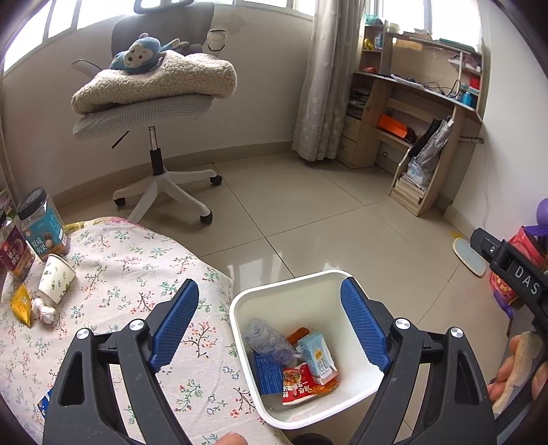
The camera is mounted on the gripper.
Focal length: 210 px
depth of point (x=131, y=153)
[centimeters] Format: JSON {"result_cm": 101.9}
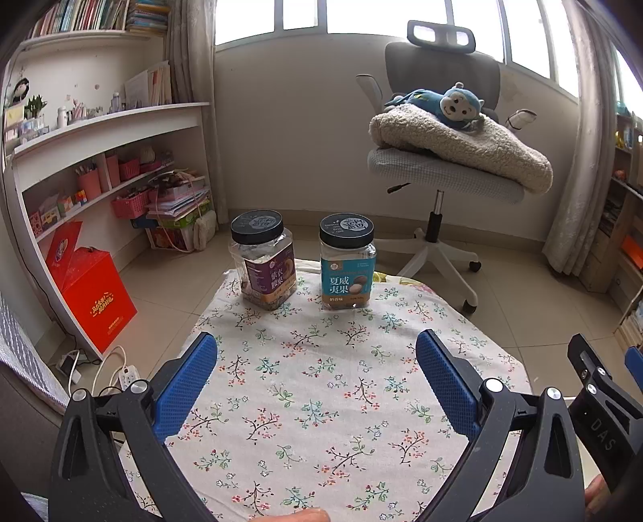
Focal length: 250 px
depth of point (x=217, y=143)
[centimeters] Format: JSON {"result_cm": 109.9}
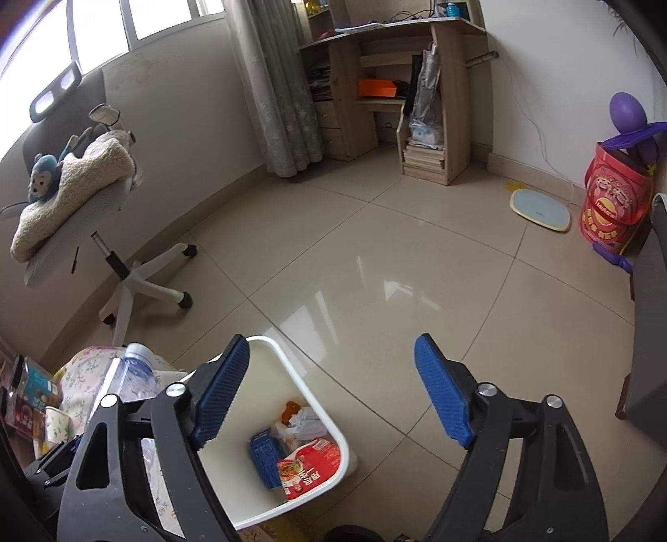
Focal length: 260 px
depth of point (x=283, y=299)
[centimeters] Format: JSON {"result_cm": 74.8}
